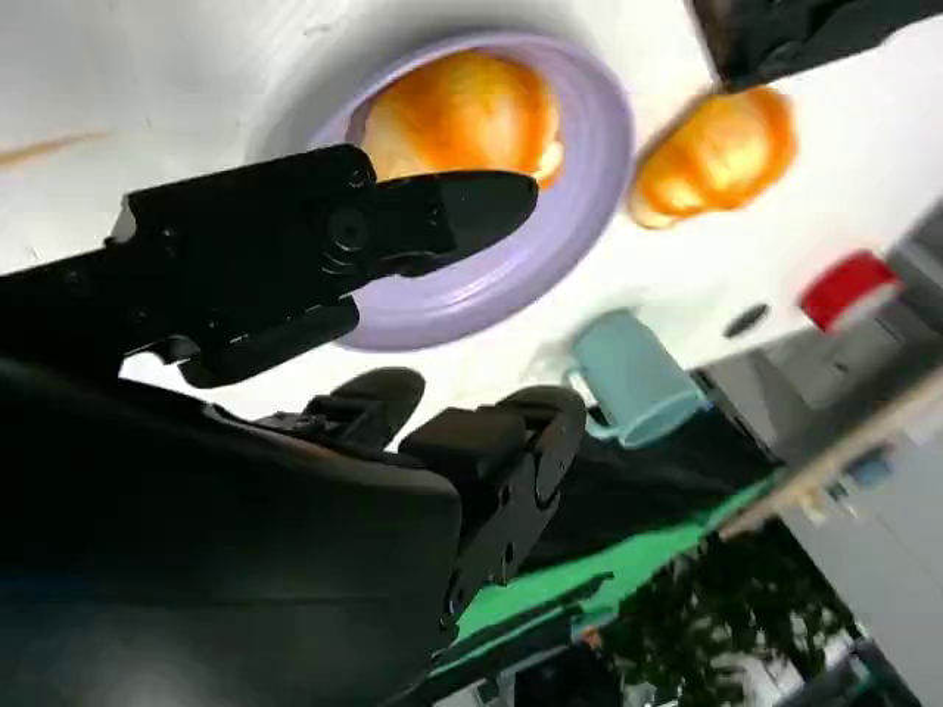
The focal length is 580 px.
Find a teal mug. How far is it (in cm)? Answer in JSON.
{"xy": [628, 376], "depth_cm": 45.7}
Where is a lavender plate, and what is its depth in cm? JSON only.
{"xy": [582, 223], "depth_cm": 34.4}
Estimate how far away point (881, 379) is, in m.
1.735
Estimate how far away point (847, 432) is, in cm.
177.8
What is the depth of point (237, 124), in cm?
22.4
